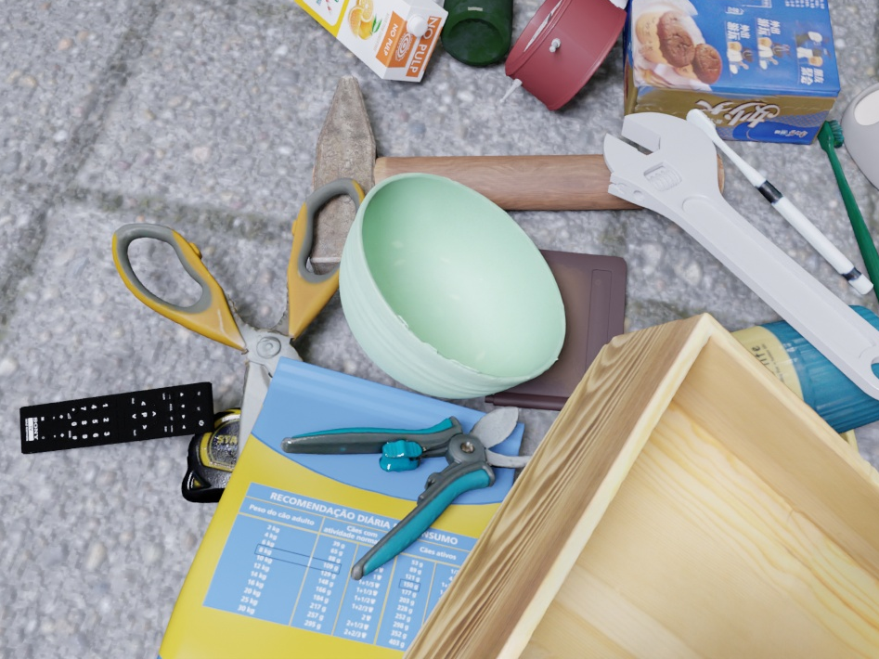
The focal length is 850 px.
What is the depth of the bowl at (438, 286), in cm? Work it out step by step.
Opposite edges: (338, 289), (559, 289)
True span across the view ≈ 13.8 cm
Span in pixels = 559 - 338 = 221 px
Distance from the camera = focal length * true span / span in pixels = 850 * 13.8 / 221 = 53.1 cm
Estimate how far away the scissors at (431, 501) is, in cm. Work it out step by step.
Opposite edges: (281, 444), (528, 461)
True span across the view ≈ 13.3 cm
Span in pixels = sqrt((528 - 281)^2 + (461 - 444)^2) = 248 px
Distance from the camera = focal length * true span / span in pixels = 850 * 13.3 / 248 = 45.6 cm
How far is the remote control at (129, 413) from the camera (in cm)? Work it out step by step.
Opposite edges: (20, 430), (212, 406)
True span across the view ≈ 11.8 cm
Span in pixels = sqrt((212 - 20)^2 + (430 - 406)^2) = 193 px
Distance from the camera = focal length * true span / span in pixels = 850 * 11.8 / 193 = 52.0 cm
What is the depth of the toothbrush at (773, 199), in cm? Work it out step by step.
Opposite edges: (689, 110), (869, 292)
True span across the view ≈ 18.9 cm
Span in pixels = sqrt((869 - 689)^2 + (292 - 110)^2) = 256 px
Distance from the camera = focal length * true span / span in pixels = 850 * 18.9 / 256 = 62.8 cm
